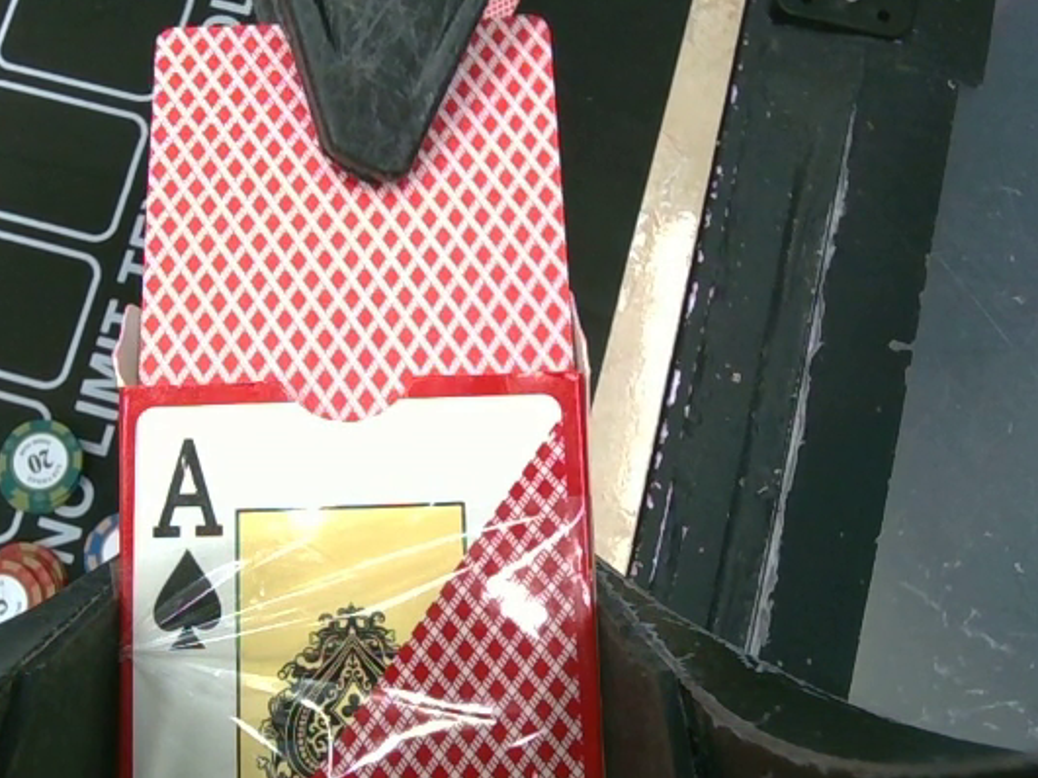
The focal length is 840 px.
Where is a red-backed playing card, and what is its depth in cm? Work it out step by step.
Location: (352, 276)
Edges: (145, 229), (563, 212)
Apparent span = sqrt((563 - 145)^2 + (229 - 212)^2) = 418 px
Actual span: about 6.2 cm
Distance from the camera = focal length * actual span / apparent span = 840 * 6.2 / 418 = 12.5 cm
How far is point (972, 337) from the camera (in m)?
0.410
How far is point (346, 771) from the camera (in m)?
0.104
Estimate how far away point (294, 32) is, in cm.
11.5
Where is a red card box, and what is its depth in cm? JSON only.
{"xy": [352, 648], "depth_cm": 10.7}
